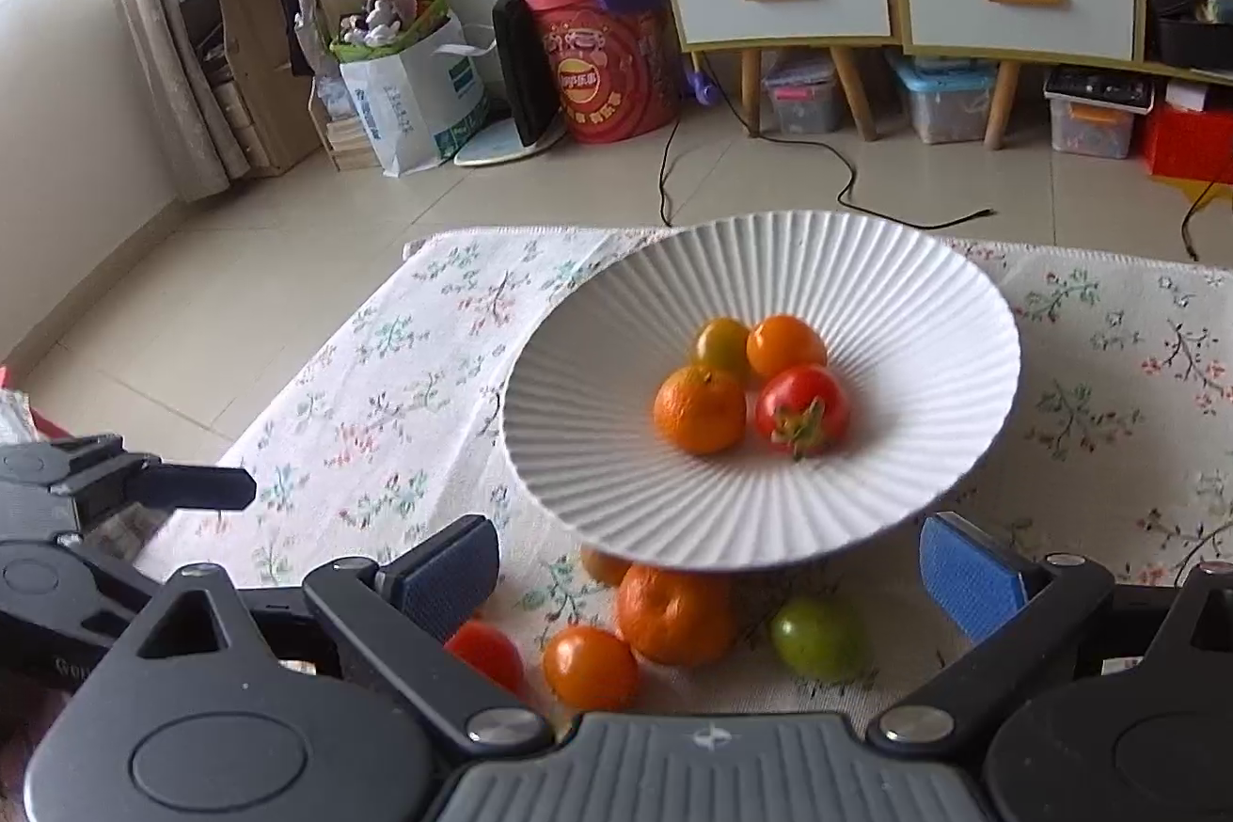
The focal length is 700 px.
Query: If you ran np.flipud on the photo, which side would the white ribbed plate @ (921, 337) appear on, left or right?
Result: right
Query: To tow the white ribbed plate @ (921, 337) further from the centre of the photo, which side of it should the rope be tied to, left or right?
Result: right
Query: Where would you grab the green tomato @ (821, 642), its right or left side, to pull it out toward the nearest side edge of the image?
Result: right
